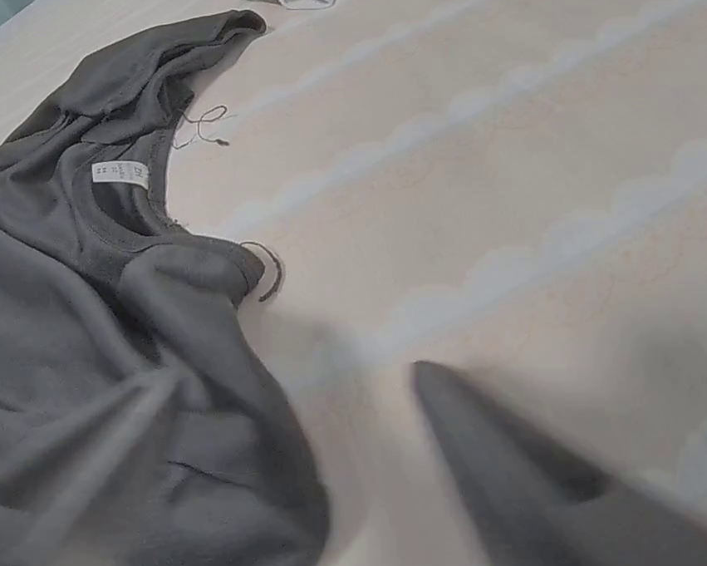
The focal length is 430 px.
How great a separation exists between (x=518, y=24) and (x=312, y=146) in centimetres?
12.5

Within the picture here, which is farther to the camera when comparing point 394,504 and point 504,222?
point 504,222

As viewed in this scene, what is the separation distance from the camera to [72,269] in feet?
0.628

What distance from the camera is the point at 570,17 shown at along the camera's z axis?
0.593 feet

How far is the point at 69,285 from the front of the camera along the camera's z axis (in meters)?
0.180

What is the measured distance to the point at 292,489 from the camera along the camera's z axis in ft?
0.412

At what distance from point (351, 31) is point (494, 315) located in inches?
7.49

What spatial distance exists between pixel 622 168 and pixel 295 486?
14.9cm

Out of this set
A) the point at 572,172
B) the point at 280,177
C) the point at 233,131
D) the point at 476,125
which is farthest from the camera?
the point at 233,131

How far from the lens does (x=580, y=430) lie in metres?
0.115

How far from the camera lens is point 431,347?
0.138 meters

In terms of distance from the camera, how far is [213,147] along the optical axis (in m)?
0.217

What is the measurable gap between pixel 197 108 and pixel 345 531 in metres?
0.234

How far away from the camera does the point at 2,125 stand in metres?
0.363

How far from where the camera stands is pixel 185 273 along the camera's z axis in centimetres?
15.0

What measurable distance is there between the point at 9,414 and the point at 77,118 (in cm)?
21.3

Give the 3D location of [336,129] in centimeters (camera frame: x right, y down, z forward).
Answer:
(-0.7, -7.1, 19.5)

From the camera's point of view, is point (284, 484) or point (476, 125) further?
point (476, 125)

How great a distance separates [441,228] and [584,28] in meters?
0.130

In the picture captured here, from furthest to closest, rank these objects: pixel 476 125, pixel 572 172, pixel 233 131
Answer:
pixel 233 131
pixel 476 125
pixel 572 172

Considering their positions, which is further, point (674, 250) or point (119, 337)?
point (119, 337)

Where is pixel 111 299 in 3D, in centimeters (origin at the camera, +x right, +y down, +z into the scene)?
(-10.7, 1.2, 17.9)

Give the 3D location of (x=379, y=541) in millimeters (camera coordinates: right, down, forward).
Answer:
(9, 72, 118)
